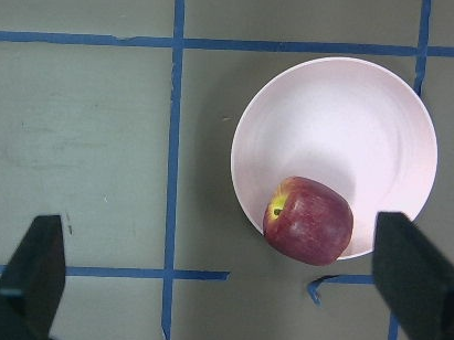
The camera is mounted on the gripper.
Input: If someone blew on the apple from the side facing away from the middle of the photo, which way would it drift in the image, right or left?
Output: left
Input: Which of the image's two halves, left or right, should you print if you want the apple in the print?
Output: right
